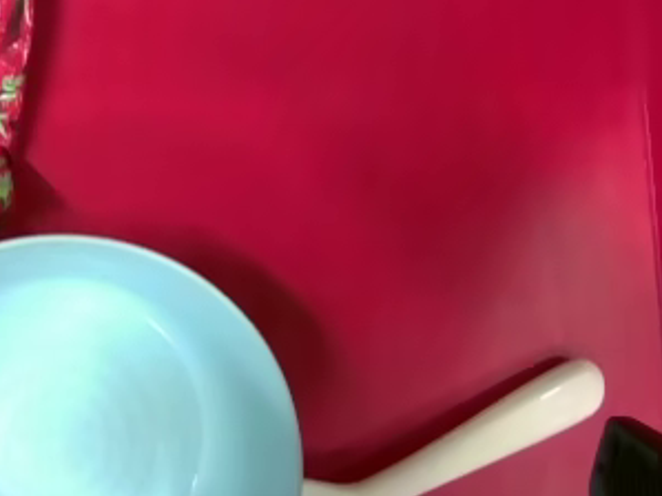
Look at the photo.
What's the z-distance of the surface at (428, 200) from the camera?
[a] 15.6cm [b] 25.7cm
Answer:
[b] 25.7cm
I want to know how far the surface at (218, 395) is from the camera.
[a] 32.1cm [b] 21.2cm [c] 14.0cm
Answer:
[b] 21.2cm
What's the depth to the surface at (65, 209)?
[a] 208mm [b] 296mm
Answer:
[a] 208mm
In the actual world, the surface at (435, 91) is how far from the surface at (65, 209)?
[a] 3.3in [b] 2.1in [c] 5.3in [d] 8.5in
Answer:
[c] 5.3in
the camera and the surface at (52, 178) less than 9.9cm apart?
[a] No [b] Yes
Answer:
[a] No
